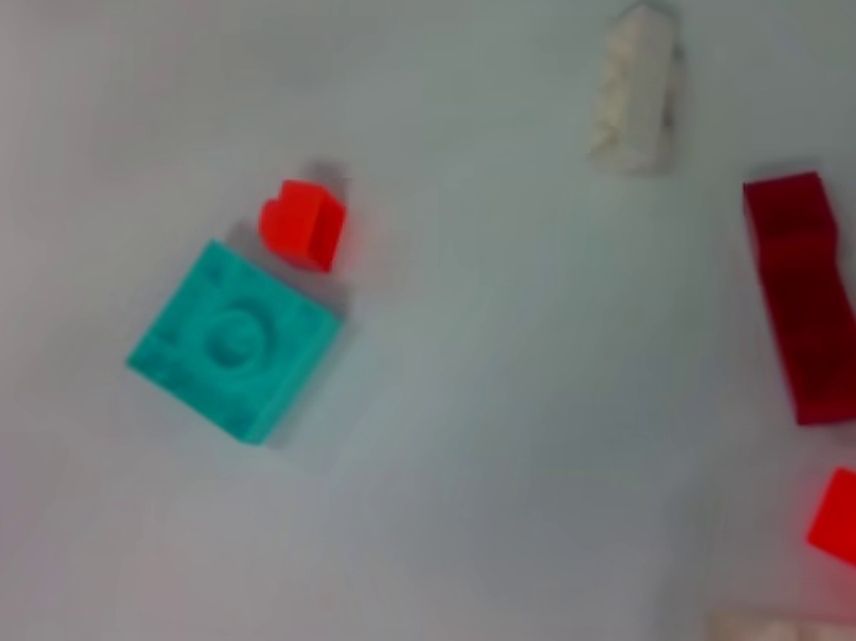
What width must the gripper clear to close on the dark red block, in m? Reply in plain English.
Around 0.015m, I'd say.

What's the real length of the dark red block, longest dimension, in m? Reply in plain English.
0.051m.

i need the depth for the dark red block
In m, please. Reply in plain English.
0.202m, roughly.

